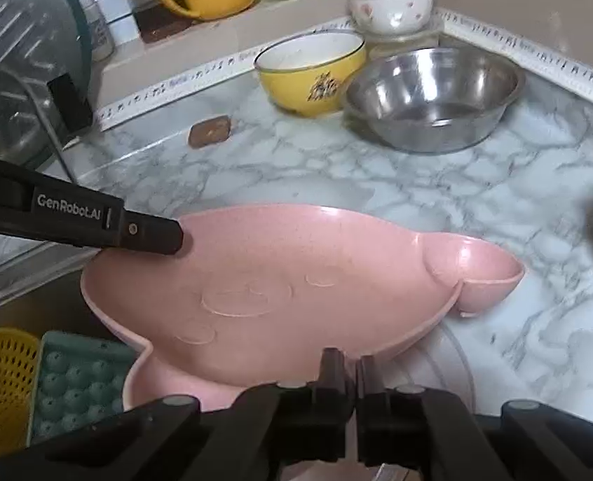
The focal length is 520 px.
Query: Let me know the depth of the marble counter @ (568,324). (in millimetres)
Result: 299 mm from the camera.
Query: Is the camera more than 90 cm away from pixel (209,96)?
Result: no
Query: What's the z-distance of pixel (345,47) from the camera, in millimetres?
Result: It's 608 mm away.
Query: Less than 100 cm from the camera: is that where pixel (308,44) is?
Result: yes
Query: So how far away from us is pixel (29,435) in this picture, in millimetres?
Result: Somewhere near 416 mm.
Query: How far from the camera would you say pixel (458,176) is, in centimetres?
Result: It's 44.8 cm away.
